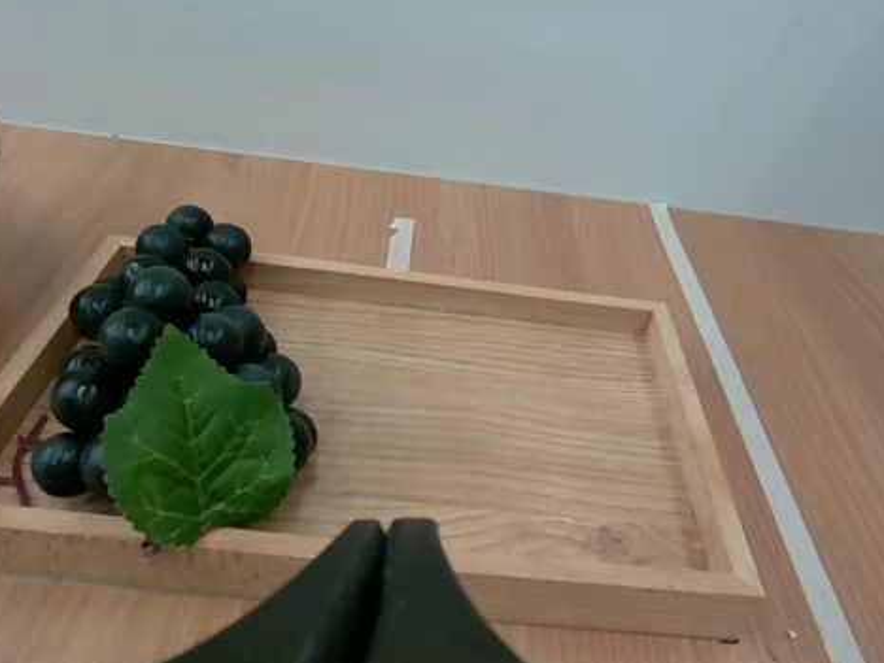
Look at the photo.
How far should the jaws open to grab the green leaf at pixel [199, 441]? 5.4 centimetres.
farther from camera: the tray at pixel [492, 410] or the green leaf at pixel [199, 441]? The tray.
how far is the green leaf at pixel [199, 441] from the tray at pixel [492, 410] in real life 12.2 centimetres.
